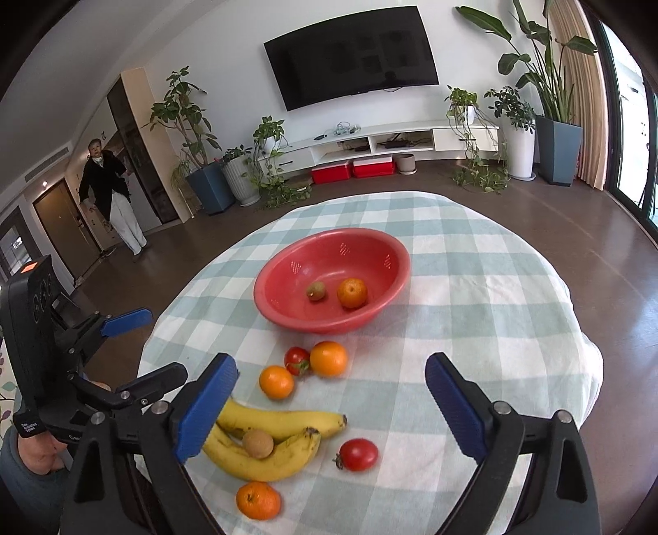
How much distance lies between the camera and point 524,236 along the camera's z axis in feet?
3.363

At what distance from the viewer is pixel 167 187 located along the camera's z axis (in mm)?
2415

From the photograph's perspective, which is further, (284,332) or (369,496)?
(284,332)

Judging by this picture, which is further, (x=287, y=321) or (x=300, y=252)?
(x=300, y=252)

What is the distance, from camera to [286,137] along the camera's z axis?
206.8cm

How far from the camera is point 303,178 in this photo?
7.341 feet

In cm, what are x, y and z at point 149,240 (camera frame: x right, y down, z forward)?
(-246.9, -61.0, 277.2)

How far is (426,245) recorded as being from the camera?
383mm

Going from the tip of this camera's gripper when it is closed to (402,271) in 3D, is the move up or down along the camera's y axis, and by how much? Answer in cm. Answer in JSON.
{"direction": "up", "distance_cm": 5.2}

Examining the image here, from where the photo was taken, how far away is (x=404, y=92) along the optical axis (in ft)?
5.174

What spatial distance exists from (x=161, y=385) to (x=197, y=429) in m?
0.088

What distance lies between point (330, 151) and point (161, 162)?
2.039 m

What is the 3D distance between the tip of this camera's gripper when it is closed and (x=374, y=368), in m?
0.141

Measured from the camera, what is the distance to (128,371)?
110.1 centimetres

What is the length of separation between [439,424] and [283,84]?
2.449 meters

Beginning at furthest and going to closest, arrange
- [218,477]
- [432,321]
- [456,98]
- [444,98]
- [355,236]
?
[444,98]
[456,98]
[355,236]
[432,321]
[218,477]

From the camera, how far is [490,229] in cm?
37.3

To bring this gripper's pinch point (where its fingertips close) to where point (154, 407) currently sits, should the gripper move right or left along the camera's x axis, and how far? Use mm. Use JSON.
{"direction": "left", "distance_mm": 63}

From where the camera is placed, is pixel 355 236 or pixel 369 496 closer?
pixel 369 496

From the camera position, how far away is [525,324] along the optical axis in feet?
0.742

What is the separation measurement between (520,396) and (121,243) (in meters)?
5.439

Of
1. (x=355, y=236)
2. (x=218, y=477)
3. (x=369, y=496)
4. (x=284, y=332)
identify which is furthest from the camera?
(x=355, y=236)

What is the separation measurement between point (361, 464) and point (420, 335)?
15.4 cm

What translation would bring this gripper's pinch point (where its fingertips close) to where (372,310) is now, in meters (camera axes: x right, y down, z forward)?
(0.039, -0.012, 0.107)

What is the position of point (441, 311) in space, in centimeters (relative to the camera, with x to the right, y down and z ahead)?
(13.4, 3.1, 28.1)

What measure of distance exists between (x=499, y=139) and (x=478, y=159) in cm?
31.9

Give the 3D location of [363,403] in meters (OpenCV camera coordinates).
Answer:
(0.033, 0.115, 0.225)
